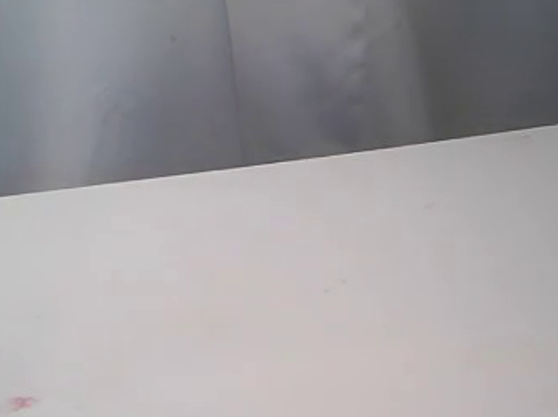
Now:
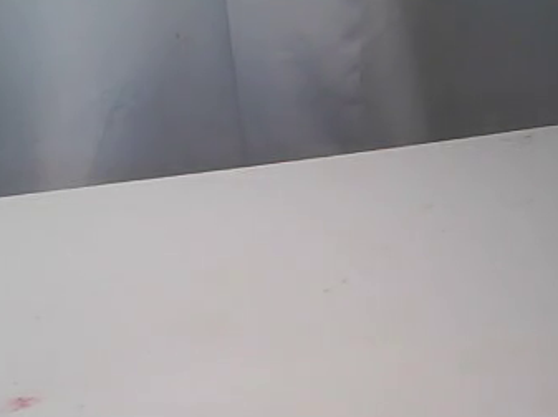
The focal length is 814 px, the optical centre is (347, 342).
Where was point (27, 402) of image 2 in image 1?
[26, 403]
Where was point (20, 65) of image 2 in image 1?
[19, 65]
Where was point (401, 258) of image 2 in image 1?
[401, 258]
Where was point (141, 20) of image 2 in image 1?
[140, 20]
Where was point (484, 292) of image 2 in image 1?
[484, 291]
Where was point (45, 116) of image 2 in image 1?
[44, 116]
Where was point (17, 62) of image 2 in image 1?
[16, 61]
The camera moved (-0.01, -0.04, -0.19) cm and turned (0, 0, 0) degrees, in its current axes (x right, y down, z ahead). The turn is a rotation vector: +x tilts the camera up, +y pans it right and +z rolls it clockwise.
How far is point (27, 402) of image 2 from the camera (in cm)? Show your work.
Same point in image 1: (26, 403)
Lens distortion: small
Corrected for the turn = (26, 403) rotated by (0, 0, 0) degrees = (26, 403)
Shift in x = 26 − 27 = -1 px, too small to triangulate
Depth ≈ 45.1 cm
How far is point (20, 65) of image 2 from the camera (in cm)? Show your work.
Same point in image 1: (19, 65)
Lens distortion: small
Corrected for the turn = (19, 65) rotated by (0, 0, 0) degrees = (19, 65)
Shift in x = 19 − 20 = -1 px, too small to triangulate
Depth ≈ 80.1 cm
